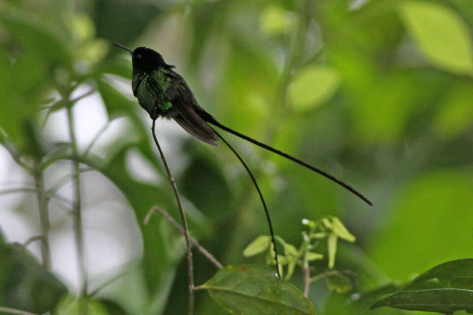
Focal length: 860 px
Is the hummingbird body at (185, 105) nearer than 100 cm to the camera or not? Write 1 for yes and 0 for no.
1
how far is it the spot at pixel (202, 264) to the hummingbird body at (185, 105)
distance from the spot at pixel (202, 264) to the hummingbird body at (185, 105) is roughly 29.5 cm
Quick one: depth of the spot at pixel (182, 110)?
In camera coordinates, the spot at pixel (182, 110) has a depth of 53.3 cm.
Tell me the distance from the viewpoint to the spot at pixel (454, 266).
In camera coordinates, the spot at pixel (454, 266) has a depth of 56.6 cm.
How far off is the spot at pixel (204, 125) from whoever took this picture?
The spot at pixel (204, 125) has a depth from the camera of 51.7 cm.
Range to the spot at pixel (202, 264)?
Measured from the camera, the spot at pixel (202, 264) is 79.8 cm away.
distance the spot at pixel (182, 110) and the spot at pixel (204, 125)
A string stretched from the spot at pixel (182, 110) to the spot at pixel (204, 125) would measure 2.4 cm.
